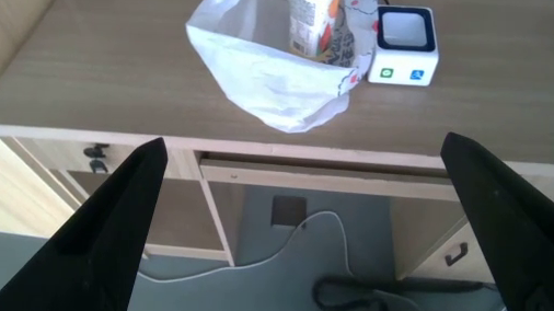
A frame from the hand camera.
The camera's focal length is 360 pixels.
Prompt: Can you tell if pixel [405, 269] is closer to the camera than pixel [224, 36]? Yes or no?
Response: No.

Prompt: I'm trying to tell which is farther from the camera, pixel [347, 100] or pixel [74, 53].
Response: Pixel [74, 53].

Prompt: Pixel [74, 53] from pixel [43, 116], distance? (in centimetres) Round it. Say it as you would aloud.
Response: Fourteen centimetres.

Prompt: Is pixel [245, 15] less than 42 centimetres out from the lens? Yes or no?
Response: No.

Prompt: How much distance separates the camera from pixel [146, 67]? (in centimetres) Round it. Say it as you would aloud.
Response: Fifty-eight centimetres.

Prompt: Tell me the distance from the viewpoint to pixel [43, 116]. (in centimetres) Round it. Say it as you would aloud.
Response: Fifty-two centimetres.

Prompt: Quick check: how far is pixel [146, 67] from pixel [224, 36]? (in centimetres) Round it. Say it as you would aloud.
Response: Twenty centimetres.

